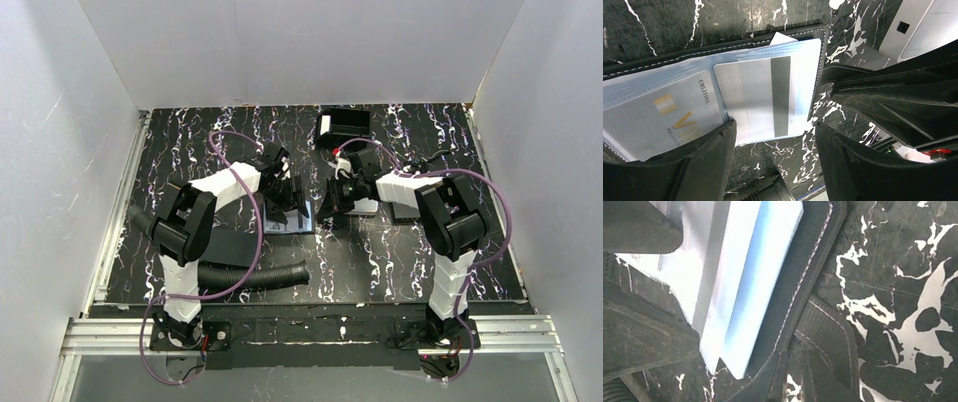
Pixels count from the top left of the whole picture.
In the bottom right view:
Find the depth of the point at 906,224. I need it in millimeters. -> 120
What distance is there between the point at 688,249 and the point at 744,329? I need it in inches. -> 1.9
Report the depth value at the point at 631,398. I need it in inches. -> 11.6
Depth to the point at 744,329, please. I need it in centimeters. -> 17.0
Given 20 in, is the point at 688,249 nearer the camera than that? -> yes
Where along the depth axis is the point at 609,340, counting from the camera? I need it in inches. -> 5.3
